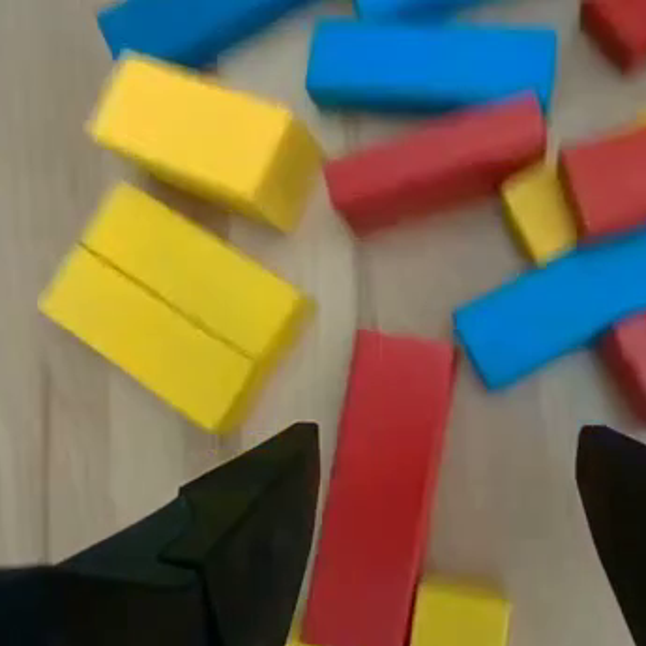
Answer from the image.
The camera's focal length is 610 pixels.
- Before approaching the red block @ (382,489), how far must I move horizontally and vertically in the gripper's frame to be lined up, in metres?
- You'd move 0.015m to the left and 0.044m down.
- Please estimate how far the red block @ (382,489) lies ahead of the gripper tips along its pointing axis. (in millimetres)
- The red block @ (382,489) is 49mm ahead.
